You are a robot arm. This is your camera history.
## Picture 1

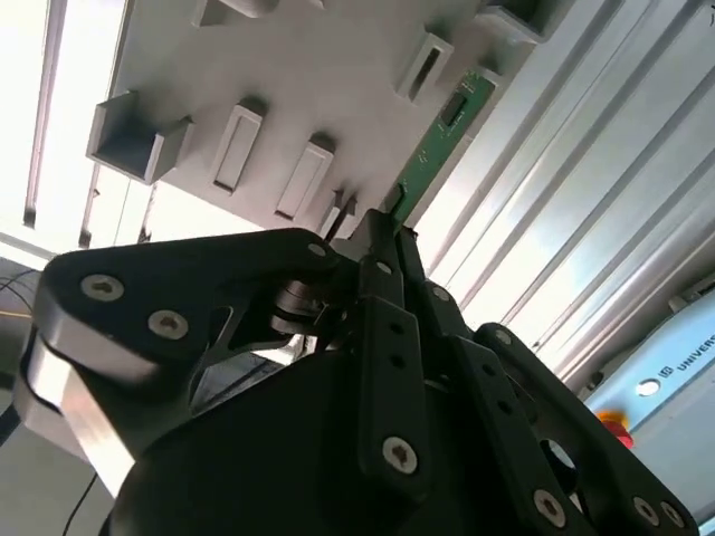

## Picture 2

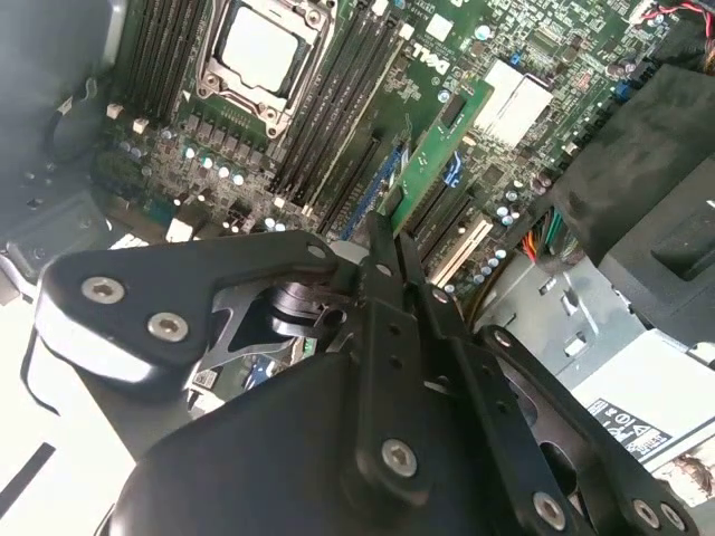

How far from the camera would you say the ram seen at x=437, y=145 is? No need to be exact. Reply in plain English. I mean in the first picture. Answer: I'd say 158 mm.
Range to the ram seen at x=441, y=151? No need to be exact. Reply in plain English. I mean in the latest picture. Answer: It's about 157 mm away.
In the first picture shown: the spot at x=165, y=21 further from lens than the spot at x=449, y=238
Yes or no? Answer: No.
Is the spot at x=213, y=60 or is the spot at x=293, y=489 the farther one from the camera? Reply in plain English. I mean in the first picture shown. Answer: It's the spot at x=213, y=60.
